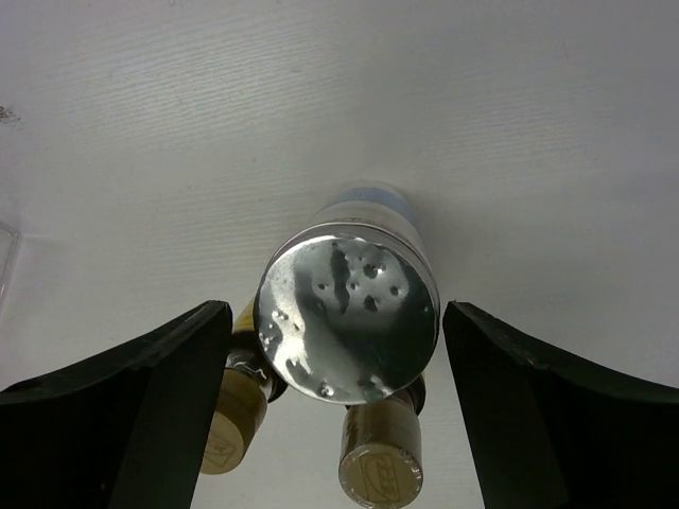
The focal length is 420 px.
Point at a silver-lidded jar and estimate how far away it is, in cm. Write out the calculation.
Position in the image: (347, 308)
Edge pixels: (257, 325), (431, 274)
Apparent size = √((431 − 257)² + (325 − 274)²) = 181 px
True size ≈ 5.5 cm
Distance from the camera = focal length × true size ÷ apparent size = 420 × 5.5 ÷ 181 = 12.8 cm
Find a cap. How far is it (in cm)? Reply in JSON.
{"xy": [241, 402], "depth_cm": 14.4}
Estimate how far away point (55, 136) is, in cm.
27.5
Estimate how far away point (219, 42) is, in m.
0.248
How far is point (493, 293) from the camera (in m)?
0.265
